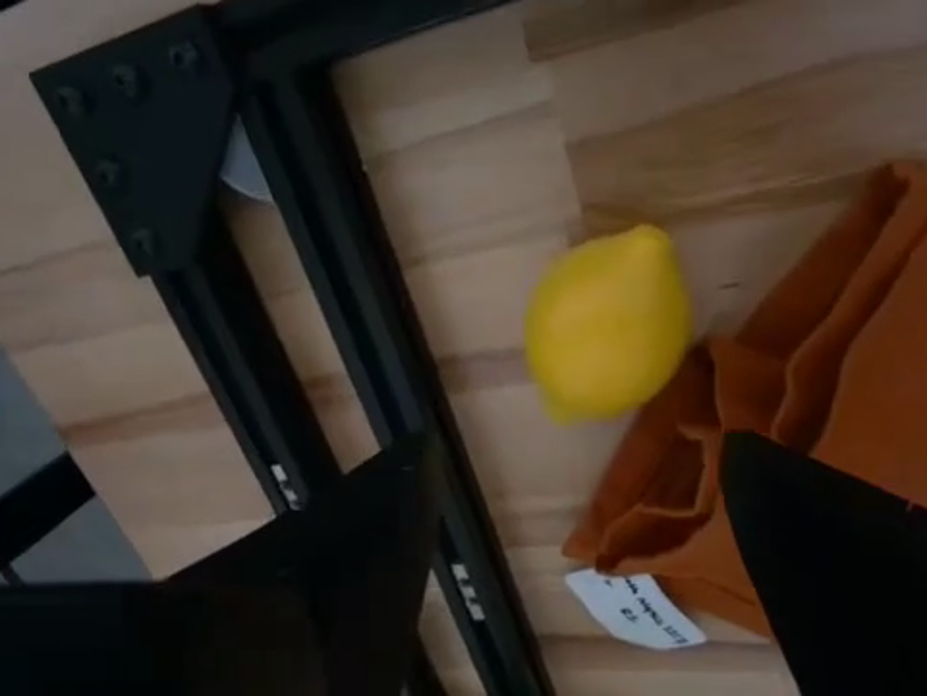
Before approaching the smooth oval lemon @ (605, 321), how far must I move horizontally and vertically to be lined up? Go 0.8 centimeters right and 1.2 centimeters up.
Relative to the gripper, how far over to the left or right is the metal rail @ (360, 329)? 6.1 centimeters left, approximately.
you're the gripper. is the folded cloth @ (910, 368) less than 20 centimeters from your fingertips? Yes
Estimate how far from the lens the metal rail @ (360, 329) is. I'd say 18.7 centimeters.
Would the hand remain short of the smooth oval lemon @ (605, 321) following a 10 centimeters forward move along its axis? No
